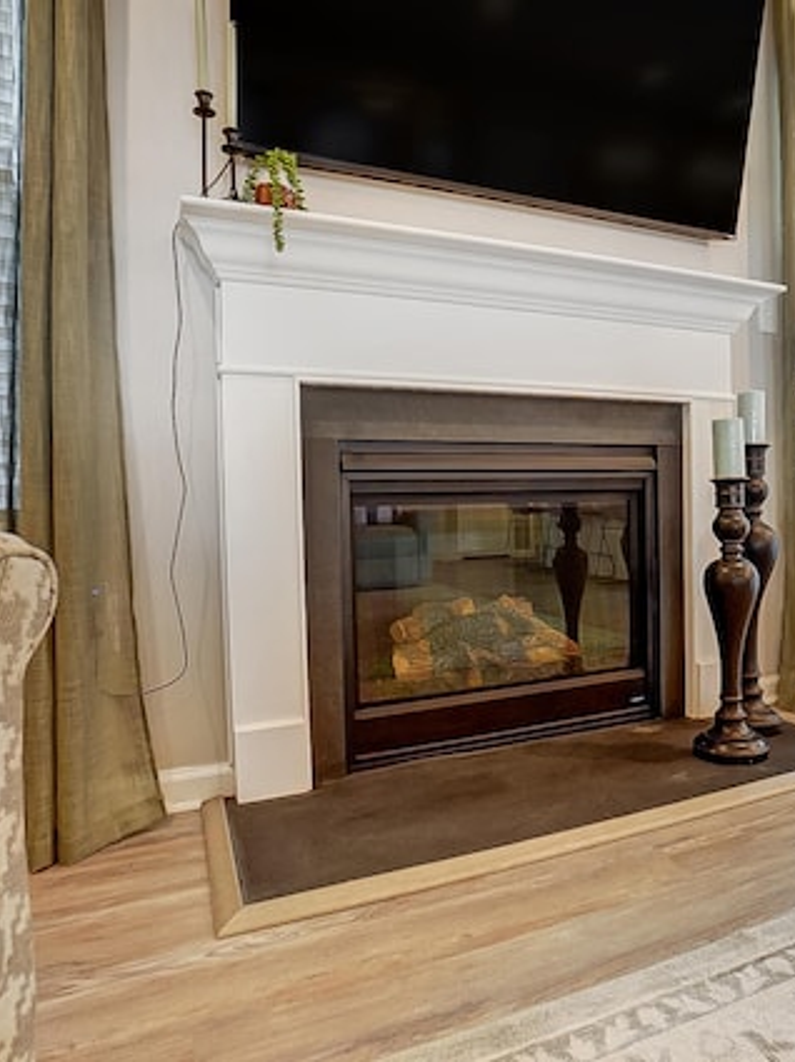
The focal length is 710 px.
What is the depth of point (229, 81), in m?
1.686
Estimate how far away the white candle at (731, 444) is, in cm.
183.0
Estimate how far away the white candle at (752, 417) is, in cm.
190.6
